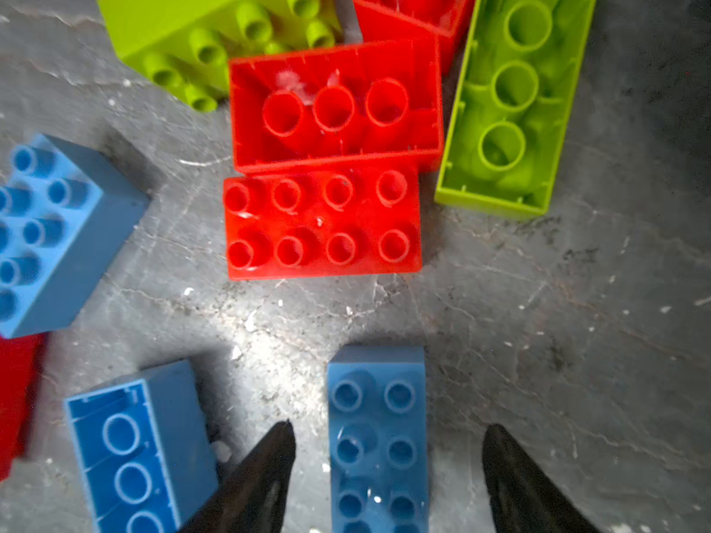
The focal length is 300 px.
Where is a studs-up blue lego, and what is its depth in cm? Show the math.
Pixel: (377, 378)
Endpoints: (329, 441), (426, 438)
Span in pixels = √((426 - 329)² + (441 - 438)²) = 97 px
Physical span ≈ 3.0 cm
Depth = focal length · physical span / span in pixels = 300 · 3.0 / 97 = 9.3 cm
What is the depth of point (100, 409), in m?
0.106
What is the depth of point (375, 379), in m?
0.091
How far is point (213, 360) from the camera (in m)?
0.120
